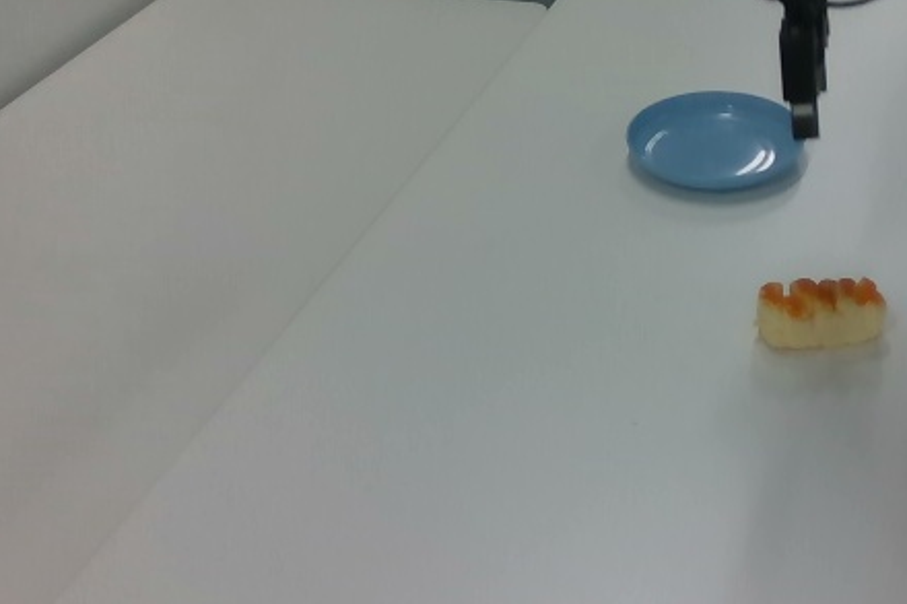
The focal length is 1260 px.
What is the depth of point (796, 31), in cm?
98.6
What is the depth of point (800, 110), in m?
1.034
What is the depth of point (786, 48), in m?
0.992
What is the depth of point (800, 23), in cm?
100.2
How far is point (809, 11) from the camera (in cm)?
100.5
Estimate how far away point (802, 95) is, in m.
1.006
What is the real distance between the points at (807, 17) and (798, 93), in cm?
6.1
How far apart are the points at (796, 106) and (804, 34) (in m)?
0.069
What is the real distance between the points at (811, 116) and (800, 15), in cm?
8.3
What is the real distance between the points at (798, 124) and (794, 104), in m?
0.019
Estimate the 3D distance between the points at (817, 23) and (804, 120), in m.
0.079
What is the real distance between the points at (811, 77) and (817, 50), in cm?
3.8
